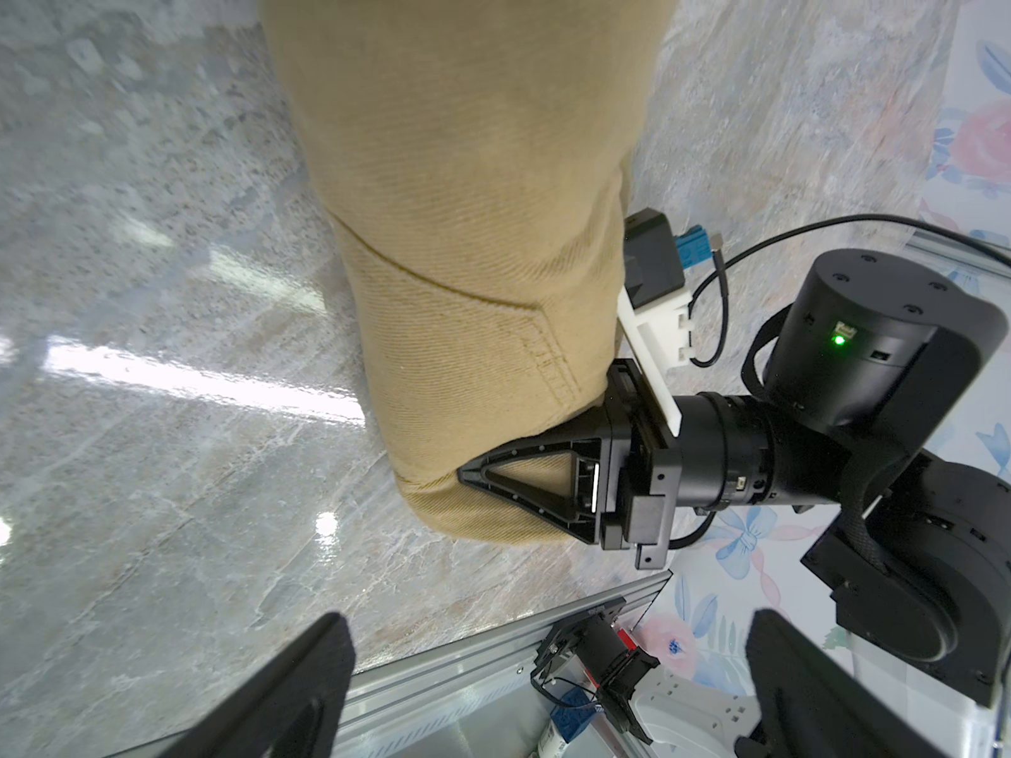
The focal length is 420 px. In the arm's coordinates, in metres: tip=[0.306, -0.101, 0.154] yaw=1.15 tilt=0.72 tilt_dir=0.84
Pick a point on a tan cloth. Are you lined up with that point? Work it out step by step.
Tan cloth: pixel (469, 112)
Where the gripper would land if lowered vertically: (362, 378)
Error right in the picture ~ 0.022 m
Error up in the picture ~ 0.086 m
Picture right, in the arm's axes = (cos(yaw), sin(yaw)) = (cos(1.15), sin(1.15)) = (0.408, 0.913)
Picture up, in the arm's axes = (-sin(yaw), cos(yaw)) = (-0.913, 0.408)
Move = error right * picture right + error up * picture up = 0.022 * (0.408, 0.913) + 0.086 * (-0.913, 0.408) = (-0.070, 0.055) m
New position = tip + move = (0.306, -0.101) + (-0.070, 0.055) = (0.236, -0.046) m
Distance to move = sqrt((-0.070)**2 + 0.055**2) = 0.089 m
Lined up (within 0.02 m)? 0.089 >= 0.02, so no
